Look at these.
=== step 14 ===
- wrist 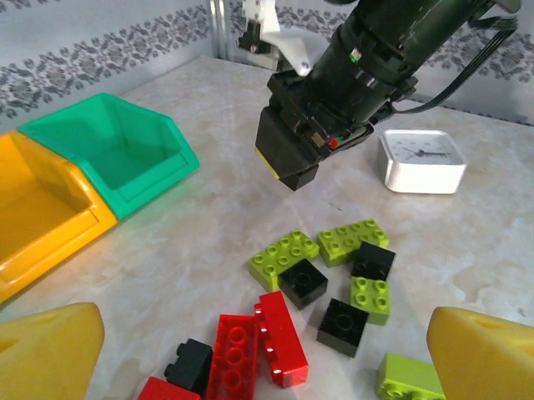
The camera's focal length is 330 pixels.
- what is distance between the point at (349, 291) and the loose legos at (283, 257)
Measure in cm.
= 6.7
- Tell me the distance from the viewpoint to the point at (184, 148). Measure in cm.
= 39.9
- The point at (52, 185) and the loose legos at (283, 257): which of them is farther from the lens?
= point at (52, 185)
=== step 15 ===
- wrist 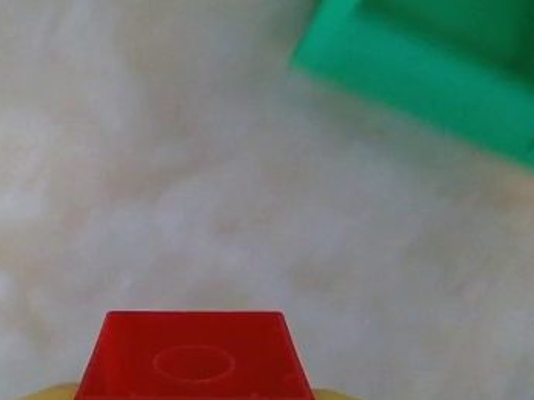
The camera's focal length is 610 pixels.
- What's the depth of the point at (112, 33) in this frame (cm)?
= 23.9
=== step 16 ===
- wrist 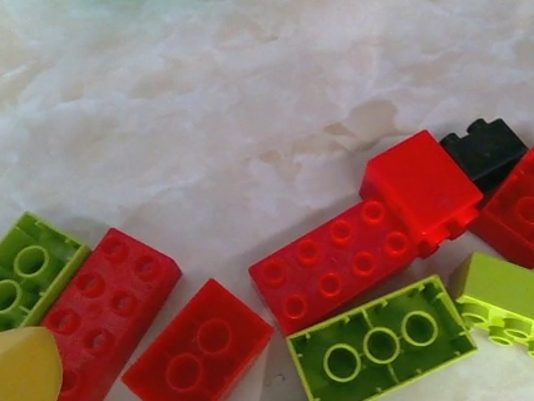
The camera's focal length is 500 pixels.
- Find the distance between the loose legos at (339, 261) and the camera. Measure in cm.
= 19.7
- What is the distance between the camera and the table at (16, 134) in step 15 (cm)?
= 22.2
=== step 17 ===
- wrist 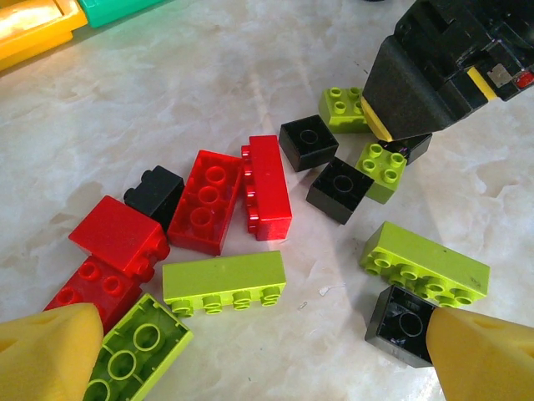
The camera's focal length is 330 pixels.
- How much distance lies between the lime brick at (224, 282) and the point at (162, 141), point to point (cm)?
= 13.3
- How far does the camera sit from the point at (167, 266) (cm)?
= 17.2
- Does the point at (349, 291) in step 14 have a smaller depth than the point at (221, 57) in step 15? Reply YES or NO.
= NO
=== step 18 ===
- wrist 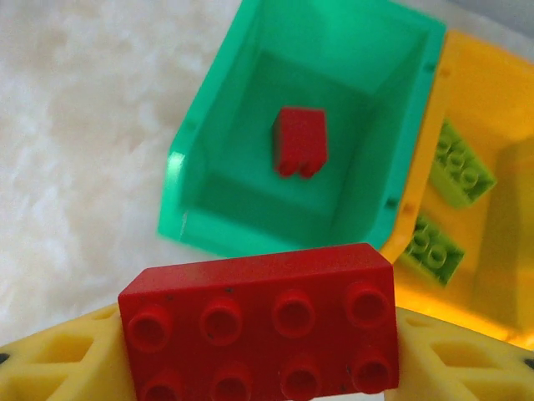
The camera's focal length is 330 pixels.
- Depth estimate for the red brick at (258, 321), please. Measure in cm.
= 7.4
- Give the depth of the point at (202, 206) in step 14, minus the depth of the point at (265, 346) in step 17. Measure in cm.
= 20.8
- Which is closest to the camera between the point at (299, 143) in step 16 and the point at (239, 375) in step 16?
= point at (239, 375) in step 16
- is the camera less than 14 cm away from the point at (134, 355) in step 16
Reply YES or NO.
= NO
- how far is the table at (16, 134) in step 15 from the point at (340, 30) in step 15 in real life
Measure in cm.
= 12.8
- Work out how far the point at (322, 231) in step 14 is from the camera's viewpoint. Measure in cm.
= 35.7
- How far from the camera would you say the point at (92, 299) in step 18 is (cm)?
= 21.6
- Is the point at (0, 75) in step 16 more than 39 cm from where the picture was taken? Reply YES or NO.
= NO
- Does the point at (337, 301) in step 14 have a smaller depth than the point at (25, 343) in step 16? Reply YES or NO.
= NO
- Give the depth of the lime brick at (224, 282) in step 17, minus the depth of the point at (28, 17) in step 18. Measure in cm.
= -7.5
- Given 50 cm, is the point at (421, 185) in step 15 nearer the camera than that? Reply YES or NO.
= YES
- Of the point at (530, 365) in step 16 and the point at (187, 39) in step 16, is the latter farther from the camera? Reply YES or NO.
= YES
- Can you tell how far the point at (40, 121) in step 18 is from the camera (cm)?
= 23.2
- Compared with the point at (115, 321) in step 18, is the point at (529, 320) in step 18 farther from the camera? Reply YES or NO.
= YES
